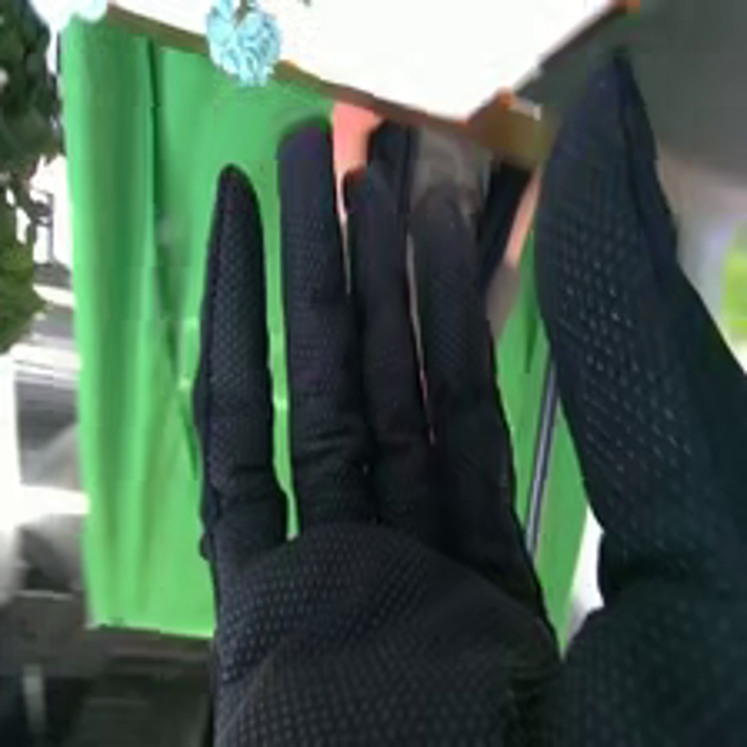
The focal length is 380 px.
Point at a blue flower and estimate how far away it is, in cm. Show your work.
Position in the image: (248, 41)
Edge pixels: (208, 43), (278, 43)
Span in the image = 278 - 208 = 70 px
Real span ≈ 4.1 cm
Depth = focal length × real span / span in the image = 380 × 4.1 / 70 = 22.3 cm
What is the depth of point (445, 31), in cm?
21.5
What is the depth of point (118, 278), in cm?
124.1
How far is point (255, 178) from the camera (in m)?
1.257
